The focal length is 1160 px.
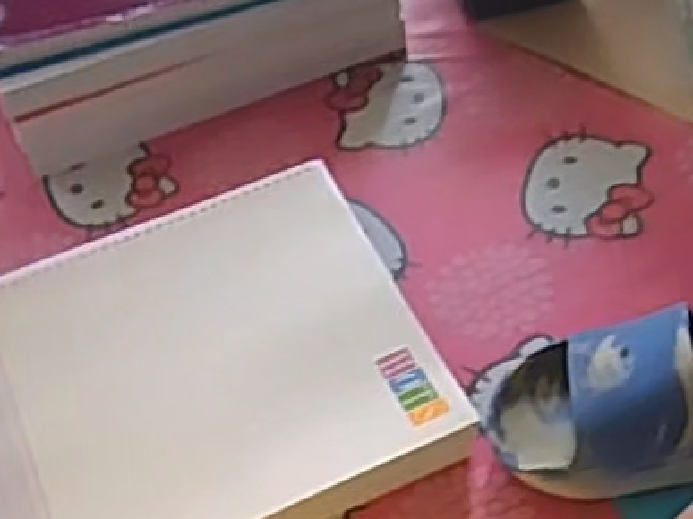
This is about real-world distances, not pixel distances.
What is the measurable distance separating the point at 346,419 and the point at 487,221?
16.8 centimetres

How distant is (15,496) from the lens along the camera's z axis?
0.543 m

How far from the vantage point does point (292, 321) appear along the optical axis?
1.936 ft

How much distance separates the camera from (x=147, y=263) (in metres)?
0.618

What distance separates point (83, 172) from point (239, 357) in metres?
0.197

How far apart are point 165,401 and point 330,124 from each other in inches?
9.05

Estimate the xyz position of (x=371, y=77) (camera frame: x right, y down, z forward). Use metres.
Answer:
(0.016, -0.117, 0.753)

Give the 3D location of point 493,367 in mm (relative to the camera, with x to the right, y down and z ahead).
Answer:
(75, 56, 593)

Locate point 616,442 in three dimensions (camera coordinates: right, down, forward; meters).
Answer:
(0.120, 0.082, 0.512)

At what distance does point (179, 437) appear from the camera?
0.560 metres

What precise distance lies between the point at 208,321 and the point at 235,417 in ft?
0.192

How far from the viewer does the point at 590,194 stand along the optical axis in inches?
26.12

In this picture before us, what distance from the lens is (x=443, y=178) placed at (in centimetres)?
68.7

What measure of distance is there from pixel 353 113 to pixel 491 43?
107mm

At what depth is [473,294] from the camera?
62.7 centimetres

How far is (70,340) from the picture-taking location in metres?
0.594

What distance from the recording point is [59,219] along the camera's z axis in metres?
0.698

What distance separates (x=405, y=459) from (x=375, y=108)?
10.48 inches
